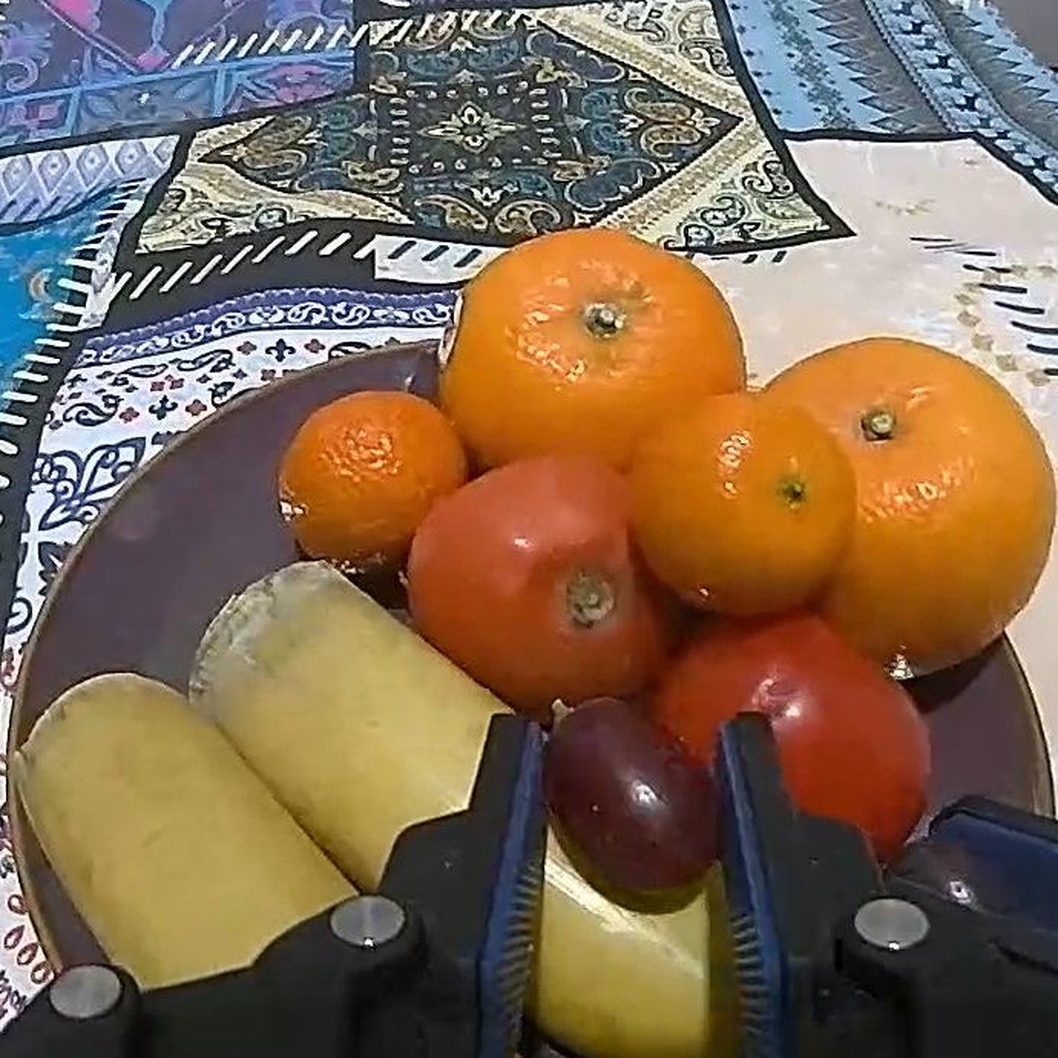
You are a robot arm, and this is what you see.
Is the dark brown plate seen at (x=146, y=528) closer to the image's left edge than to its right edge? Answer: Yes
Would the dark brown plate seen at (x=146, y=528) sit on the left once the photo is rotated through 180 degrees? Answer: No
